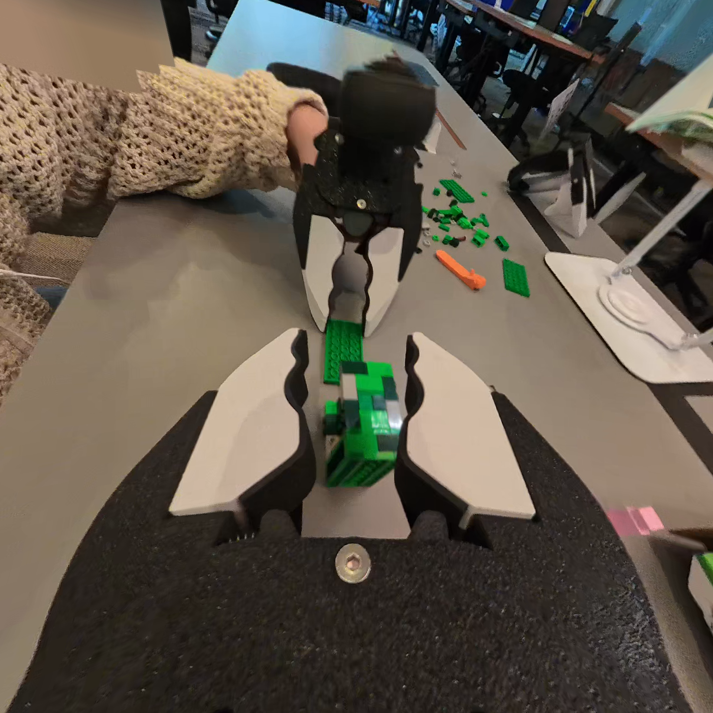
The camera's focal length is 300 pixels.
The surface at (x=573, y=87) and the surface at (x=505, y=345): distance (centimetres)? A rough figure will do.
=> 333 centimetres
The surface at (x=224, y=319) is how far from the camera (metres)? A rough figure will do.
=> 0.25 metres
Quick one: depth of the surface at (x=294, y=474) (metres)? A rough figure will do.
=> 0.07 metres
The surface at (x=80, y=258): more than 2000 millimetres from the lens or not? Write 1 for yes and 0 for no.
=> 0
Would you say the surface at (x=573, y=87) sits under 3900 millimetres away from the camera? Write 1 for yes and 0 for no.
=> 1
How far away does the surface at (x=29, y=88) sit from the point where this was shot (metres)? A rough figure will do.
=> 0.21 metres
